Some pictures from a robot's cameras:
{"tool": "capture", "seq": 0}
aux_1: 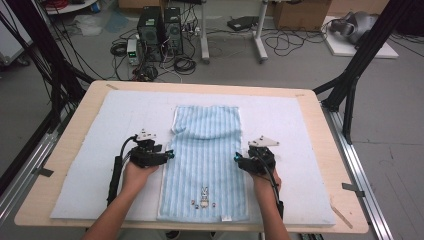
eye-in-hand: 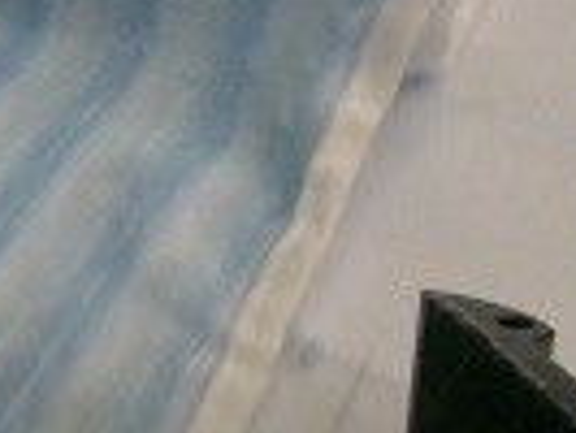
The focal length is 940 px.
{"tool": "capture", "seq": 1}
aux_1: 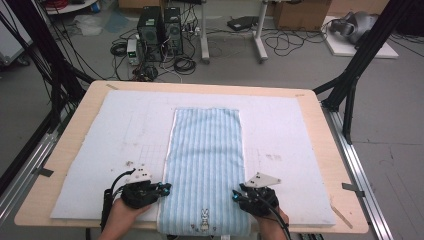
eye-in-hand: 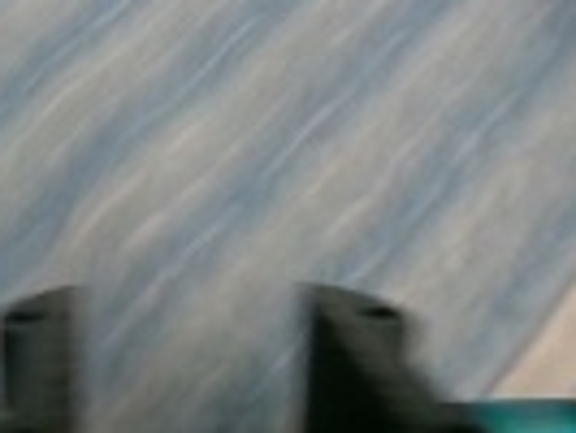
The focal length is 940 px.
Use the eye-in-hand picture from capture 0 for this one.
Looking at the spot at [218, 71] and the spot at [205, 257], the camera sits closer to the spot at [205, 257].
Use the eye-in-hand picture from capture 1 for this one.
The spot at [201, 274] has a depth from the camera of 12 centimeters.
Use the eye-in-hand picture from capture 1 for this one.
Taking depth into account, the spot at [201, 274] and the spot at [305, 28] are 5 centimeters apart.
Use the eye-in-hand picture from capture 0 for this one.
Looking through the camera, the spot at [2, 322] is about 13 centimeters away.
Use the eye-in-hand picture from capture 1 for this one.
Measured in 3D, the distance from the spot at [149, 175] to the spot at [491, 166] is 5 centimeters.
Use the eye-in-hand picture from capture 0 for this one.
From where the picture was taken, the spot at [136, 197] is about 15 centimeters away.
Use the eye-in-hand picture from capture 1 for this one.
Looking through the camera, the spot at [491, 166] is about 14 centimeters away.
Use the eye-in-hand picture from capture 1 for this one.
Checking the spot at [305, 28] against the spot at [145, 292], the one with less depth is the spot at [145, 292].
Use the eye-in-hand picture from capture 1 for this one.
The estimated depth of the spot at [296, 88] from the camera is 14 centimeters.
